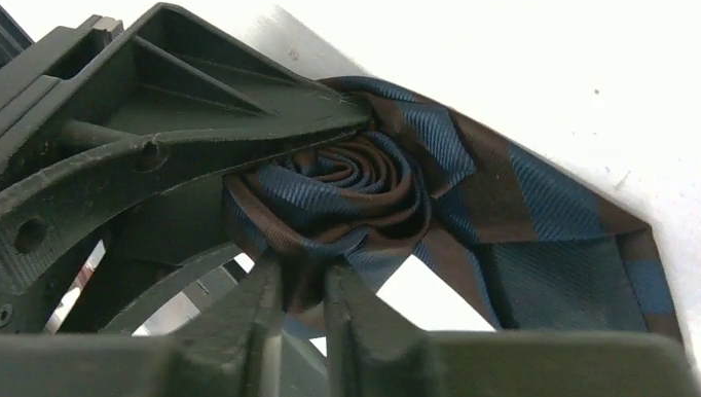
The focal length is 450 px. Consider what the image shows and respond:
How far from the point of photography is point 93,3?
26.9cm

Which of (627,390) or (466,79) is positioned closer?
(627,390)

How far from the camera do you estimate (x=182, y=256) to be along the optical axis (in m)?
0.149

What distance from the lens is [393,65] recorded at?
0.494 feet

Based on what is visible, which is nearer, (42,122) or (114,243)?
(42,122)

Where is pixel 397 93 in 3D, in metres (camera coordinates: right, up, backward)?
(0.015, 0.035, -0.149)

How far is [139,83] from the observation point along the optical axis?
0.137 meters

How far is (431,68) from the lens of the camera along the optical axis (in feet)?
0.466

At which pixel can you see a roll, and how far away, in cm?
(343, 181), 13.7 cm

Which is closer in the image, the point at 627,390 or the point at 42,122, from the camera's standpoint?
the point at 627,390

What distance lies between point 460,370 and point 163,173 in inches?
4.01

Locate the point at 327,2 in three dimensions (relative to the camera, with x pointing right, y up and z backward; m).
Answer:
(-0.008, 0.068, -0.154)

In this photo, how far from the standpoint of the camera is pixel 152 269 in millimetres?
145

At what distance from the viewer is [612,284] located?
134 millimetres

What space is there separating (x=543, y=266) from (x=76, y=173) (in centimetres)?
13.3

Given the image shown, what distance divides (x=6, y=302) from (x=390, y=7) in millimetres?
135

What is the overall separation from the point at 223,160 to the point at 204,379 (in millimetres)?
92

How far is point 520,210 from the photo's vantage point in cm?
13.8
